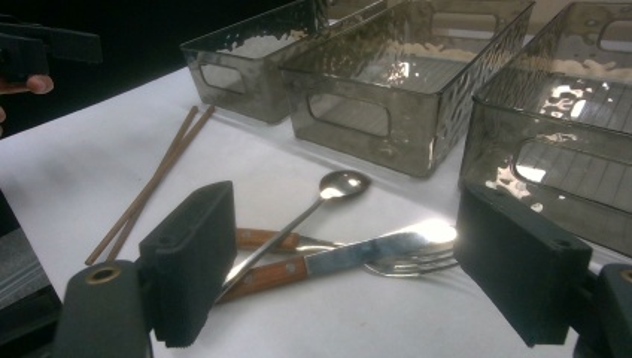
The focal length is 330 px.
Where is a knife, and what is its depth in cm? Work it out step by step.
Location: (297, 269)
Opposite edges: (233, 286), (423, 235)
Apparent span = √((423 − 233)² + (286 − 235)²) = 197 px
Real span ≈ 12.9 cm
Depth = focal length × real span ÷ apparent span = 330 × 12.9 ÷ 197 = 21.6 cm
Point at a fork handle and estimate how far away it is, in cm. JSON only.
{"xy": [254, 237], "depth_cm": 22.9}
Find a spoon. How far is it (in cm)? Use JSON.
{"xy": [343, 182], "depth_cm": 27.5}
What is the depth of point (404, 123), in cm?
24.2
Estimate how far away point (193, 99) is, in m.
0.46
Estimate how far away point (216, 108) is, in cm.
42.6
